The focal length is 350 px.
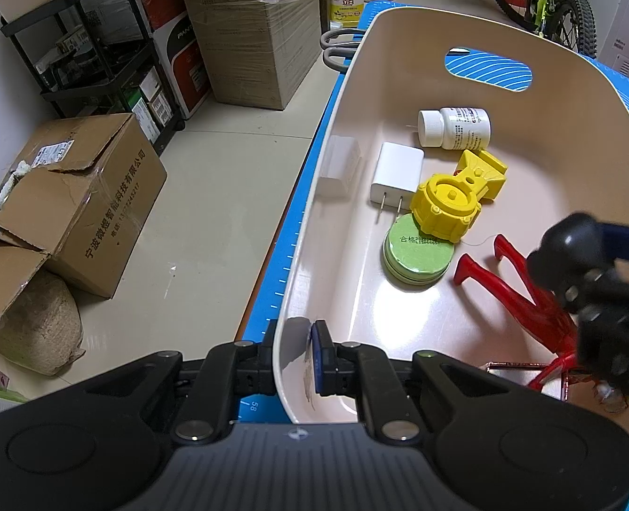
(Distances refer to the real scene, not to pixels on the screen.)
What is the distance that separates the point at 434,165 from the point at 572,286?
183mm

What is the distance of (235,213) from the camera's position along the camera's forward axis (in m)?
0.835

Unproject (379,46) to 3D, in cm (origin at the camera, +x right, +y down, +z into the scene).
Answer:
(4.9, -15.1, 22.0)

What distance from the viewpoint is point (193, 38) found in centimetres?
83.9

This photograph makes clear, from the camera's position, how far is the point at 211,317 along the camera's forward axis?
722 mm

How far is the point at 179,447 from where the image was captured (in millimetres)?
55

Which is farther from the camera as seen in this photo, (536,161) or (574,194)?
(536,161)

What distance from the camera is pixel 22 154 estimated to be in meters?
0.673

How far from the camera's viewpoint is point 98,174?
0.620 metres

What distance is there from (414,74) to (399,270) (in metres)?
0.169

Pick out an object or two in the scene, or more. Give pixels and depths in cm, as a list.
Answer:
- white charger (396, 175): 25.2 cm
- beige bin (581, 93): 20.6 cm
- sack (34, 321): 55.9 cm
- white pill bottle (456, 126): 26.2 cm
- black rounded case (567, 247): 12.5 cm
- black shelf rack (100, 55): 61.2 cm

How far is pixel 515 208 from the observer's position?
10.27 inches

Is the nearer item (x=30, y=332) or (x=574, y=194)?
(x=574, y=194)

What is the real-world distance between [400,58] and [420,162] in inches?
3.52

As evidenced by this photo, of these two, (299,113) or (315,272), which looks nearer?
(315,272)

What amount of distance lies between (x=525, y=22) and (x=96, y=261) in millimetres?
2015

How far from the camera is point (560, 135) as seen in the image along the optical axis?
24.8 centimetres

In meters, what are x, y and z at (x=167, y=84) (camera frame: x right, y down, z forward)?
(-0.420, -0.490, 0.858)
